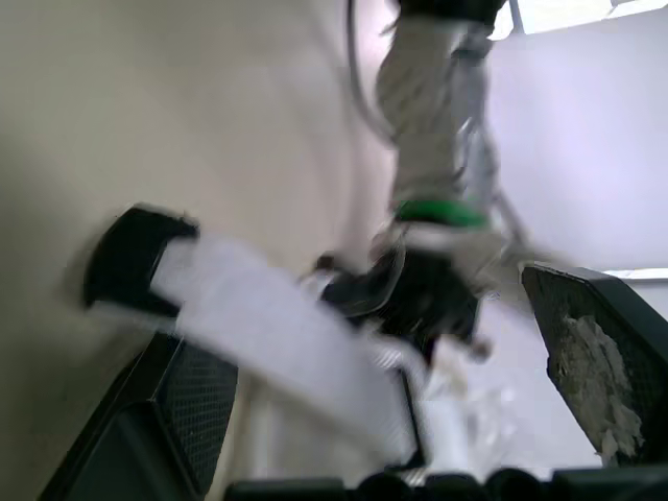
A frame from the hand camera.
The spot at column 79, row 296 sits 80 millimetres from the camera.
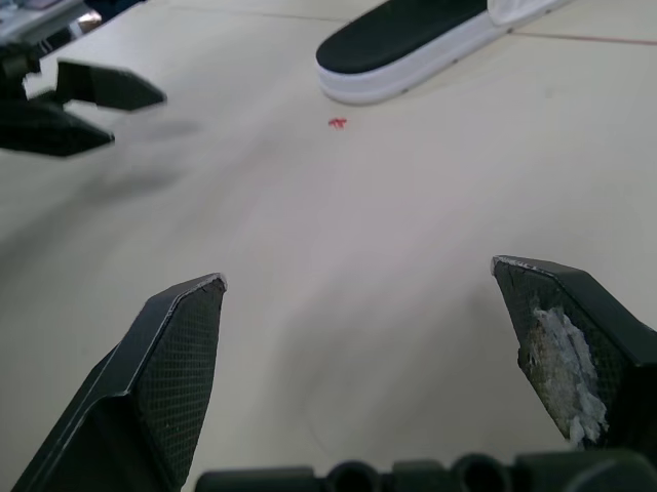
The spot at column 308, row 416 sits 140 millimetres from the camera.
